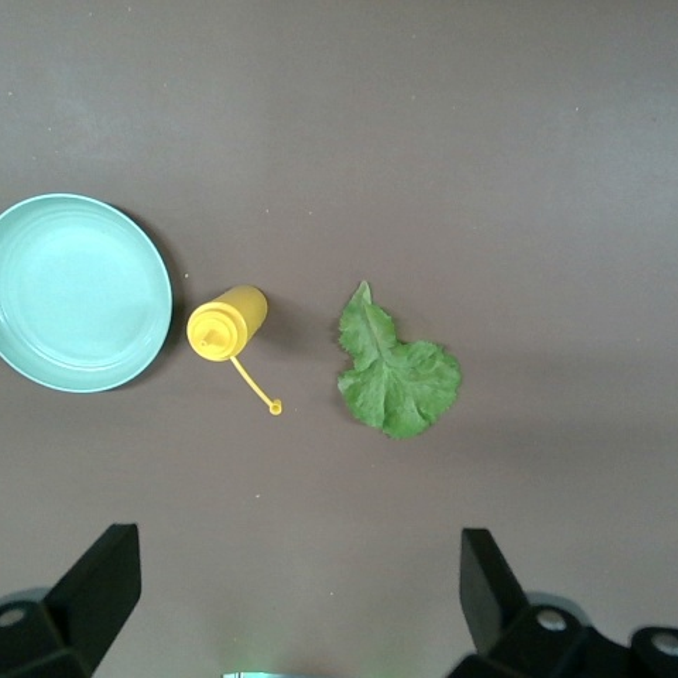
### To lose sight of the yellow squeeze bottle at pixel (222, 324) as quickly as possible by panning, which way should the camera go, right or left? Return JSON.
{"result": "right"}

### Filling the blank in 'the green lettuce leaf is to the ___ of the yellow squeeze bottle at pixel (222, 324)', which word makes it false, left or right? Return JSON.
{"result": "left"}

